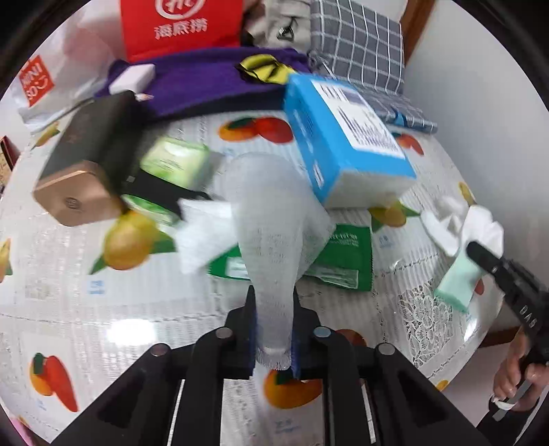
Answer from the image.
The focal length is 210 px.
range the point at (405, 123) to the point at (373, 289) (inches): 13
range the point at (245, 124) to the point at (368, 143) (inches): 6
range the point at (354, 215) to the point at (347, 229) (inches): 1
the point at (373, 289) or the point at (245, 124) in front: point at (373, 289)
the point at (347, 229)/the point at (405, 123) farther from lens: point at (405, 123)
